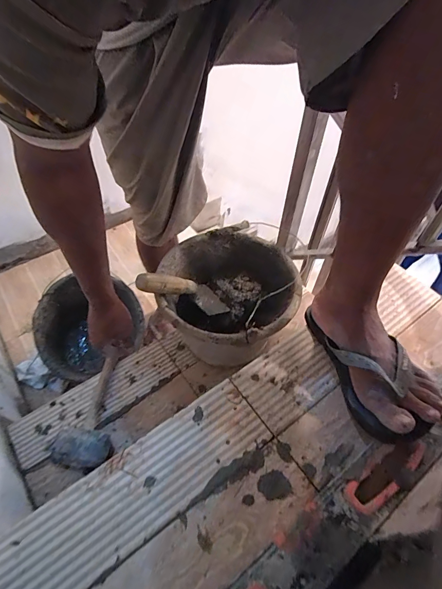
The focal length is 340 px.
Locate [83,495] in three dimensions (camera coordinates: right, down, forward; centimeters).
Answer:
(-16.0, 23.3, 38.9)

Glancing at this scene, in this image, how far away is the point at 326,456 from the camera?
426mm

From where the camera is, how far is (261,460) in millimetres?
419

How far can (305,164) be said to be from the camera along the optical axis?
0.66 metres

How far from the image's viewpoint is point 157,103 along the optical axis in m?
0.50

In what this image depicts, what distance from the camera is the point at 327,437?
44.2cm

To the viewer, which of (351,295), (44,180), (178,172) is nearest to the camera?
(44,180)

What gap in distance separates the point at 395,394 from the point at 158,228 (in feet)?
1.76

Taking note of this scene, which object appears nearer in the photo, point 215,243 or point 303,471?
point 303,471

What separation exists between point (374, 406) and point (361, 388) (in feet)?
0.10

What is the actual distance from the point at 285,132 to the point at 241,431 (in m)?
0.99

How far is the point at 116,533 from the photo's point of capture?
37.1cm

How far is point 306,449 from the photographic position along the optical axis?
43.0 centimetres

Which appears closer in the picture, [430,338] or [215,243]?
[430,338]

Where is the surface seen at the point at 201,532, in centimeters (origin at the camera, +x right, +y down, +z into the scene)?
(-2.1, 26.4, 37.4)

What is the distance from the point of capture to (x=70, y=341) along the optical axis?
1033mm

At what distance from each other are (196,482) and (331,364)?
0.25 meters

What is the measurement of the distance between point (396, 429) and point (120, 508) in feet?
1.08

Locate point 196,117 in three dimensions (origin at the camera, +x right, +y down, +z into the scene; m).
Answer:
(-0.039, -0.282, 0.537)

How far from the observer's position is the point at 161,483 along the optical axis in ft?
1.32

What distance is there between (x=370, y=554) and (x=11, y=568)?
0.37m

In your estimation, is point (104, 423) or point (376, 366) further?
point (104, 423)

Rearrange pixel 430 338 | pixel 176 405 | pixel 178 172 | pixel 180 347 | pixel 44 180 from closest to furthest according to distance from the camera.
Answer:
1. pixel 44 180
2. pixel 430 338
3. pixel 178 172
4. pixel 176 405
5. pixel 180 347
